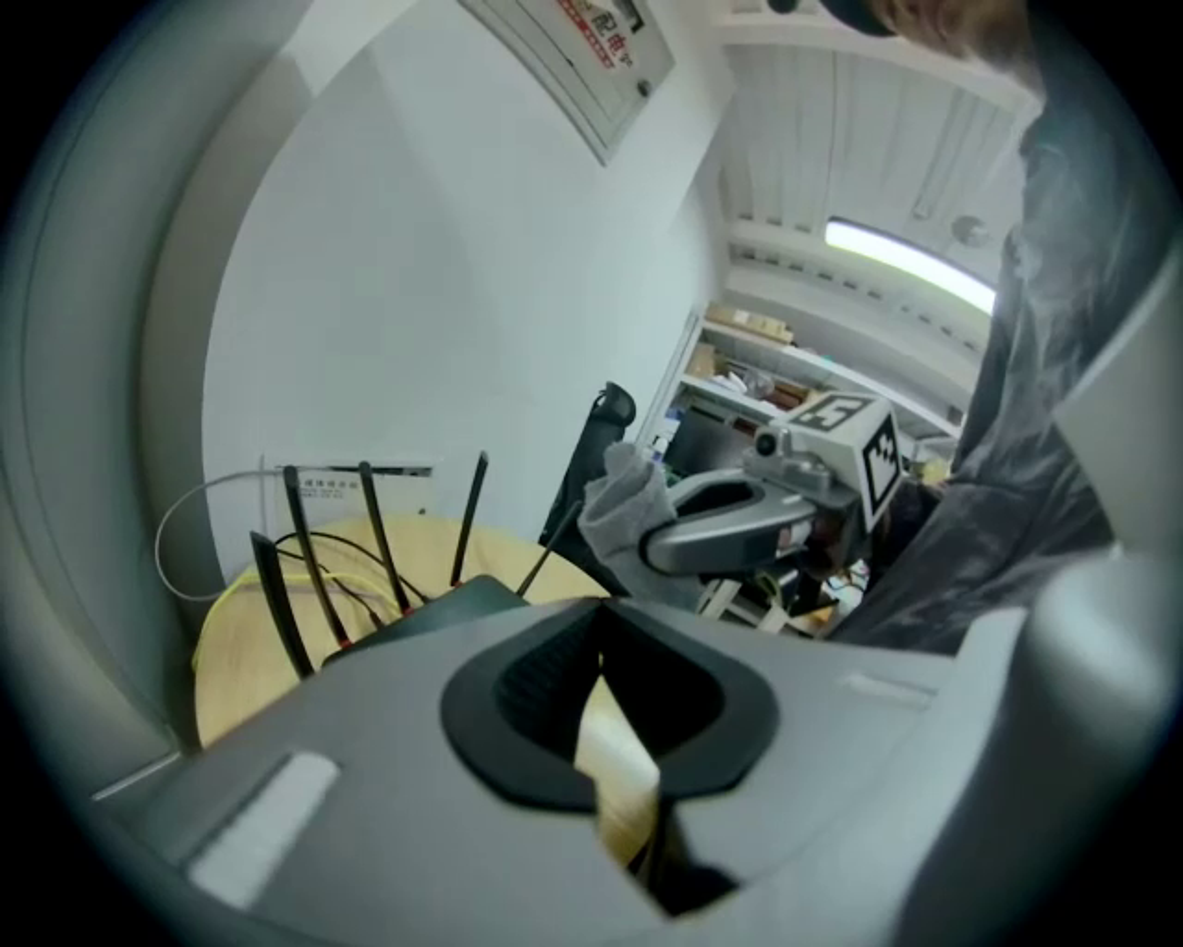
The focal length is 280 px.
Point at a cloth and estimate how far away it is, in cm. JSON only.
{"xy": [627, 502], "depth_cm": 14.1}
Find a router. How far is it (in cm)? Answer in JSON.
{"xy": [444, 609], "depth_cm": 28.2}
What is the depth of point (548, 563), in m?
0.532
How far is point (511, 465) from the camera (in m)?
0.721
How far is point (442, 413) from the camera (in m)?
0.498
